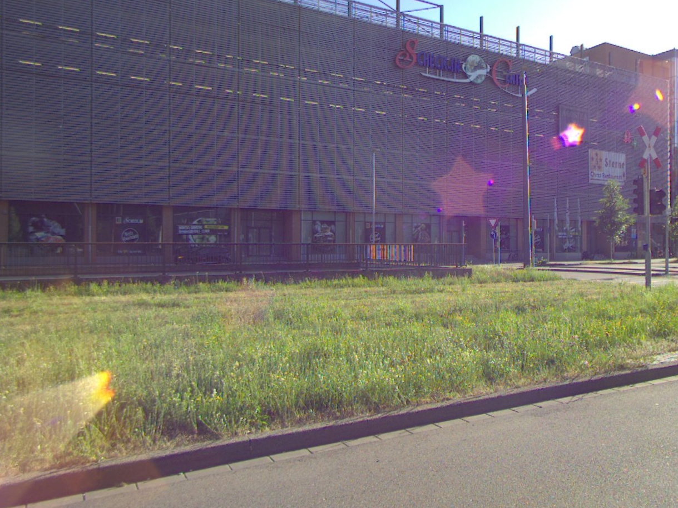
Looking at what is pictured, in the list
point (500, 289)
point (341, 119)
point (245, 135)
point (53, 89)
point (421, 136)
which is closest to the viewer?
point (500, 289)

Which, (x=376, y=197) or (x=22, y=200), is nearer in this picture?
(x=22, y=200)

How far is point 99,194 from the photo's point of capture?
136 feet

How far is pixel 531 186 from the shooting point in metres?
60.3

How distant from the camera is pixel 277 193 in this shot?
4714cm

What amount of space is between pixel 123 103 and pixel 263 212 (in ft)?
46.3

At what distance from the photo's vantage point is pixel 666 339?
25.8ft

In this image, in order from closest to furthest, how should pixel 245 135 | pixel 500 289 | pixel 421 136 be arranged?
pixel 500 289 < pixel 245 135 < pixel 421 136

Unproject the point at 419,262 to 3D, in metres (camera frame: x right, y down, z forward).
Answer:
(3.87, 0.39, 26.14)

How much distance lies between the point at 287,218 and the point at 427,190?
47.7 ft

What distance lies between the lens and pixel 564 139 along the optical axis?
62.8 metres

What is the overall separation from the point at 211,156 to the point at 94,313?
119 ft

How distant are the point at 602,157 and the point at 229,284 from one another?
201 ft

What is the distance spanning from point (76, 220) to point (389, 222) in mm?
26843

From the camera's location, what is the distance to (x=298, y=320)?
9.56 meters

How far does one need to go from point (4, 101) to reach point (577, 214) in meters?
57.5

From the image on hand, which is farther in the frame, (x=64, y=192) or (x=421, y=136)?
(x=421, y=136)

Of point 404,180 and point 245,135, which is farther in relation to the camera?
point 404,180

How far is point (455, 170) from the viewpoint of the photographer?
55.6m

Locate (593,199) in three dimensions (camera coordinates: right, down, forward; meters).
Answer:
(31.43, -6.41, 65.15)

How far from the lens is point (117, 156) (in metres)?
41.8

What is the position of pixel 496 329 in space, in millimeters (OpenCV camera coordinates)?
(2240, 1031, 7665)

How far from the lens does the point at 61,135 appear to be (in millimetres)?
40198
